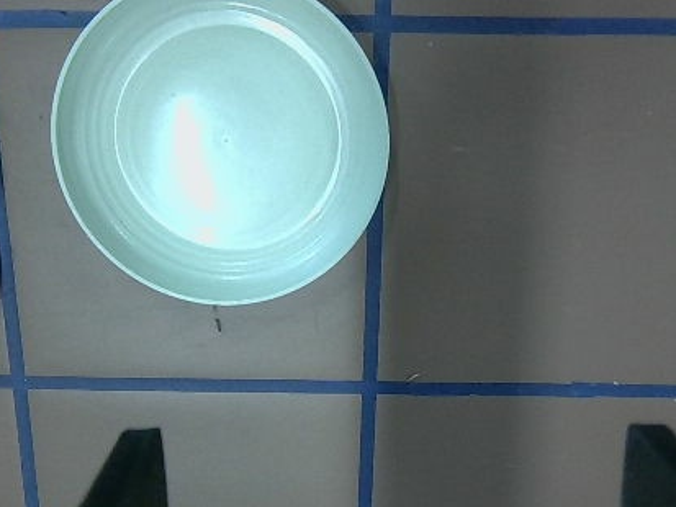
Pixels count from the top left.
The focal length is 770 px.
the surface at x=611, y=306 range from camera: 50.6 centimeters
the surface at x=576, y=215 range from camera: 48.8 centimeters
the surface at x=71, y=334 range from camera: 51.5 centimeters
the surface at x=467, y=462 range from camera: 54.1 centimeters
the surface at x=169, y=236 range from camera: 48.4 centimeters
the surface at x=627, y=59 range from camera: 46.0 centimeters
